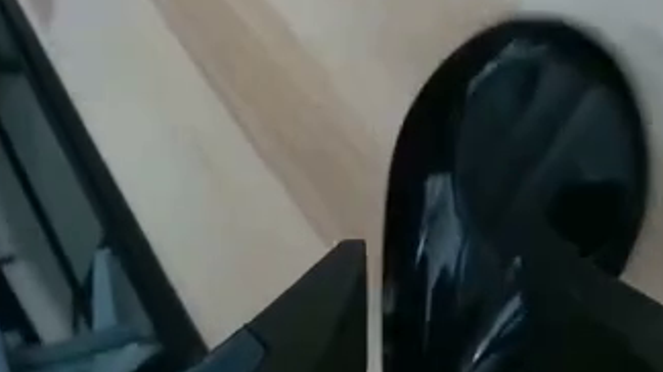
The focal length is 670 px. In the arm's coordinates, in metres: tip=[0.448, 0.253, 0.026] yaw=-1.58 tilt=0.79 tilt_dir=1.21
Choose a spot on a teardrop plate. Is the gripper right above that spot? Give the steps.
Teardrop plate: pixel (510, 238)
Going straight down, the gripper lands at: (510, 256)
Offset right in the image ≈ -0.002 m
Offset up in the image ≈ 0.002 m
Image right, in the arm's axes = (cos(yaw), sin(yaw)) = (cos(-1.58), sin(-1.58)) = (-0.009, -1.000)
Image up, in the arm's axes = (-sin(yaw), cos(yaw)) = (1.000, -0.009)
Move = offset right × image right + offset up × image up = -0.002 × (-0.009, -1.000) + 0.002 × (1.000, -0.009) = (0.002, 0.002) m
Goal = tip + move = (0.448, 0.253) + (0.002, 0.002) = (0.450, 0.255) m
Length of the move = √(0.002² + 0.002²) = 0.003 m
Lined up (within 0.02 m)? 0.003 < 0.02, so yes
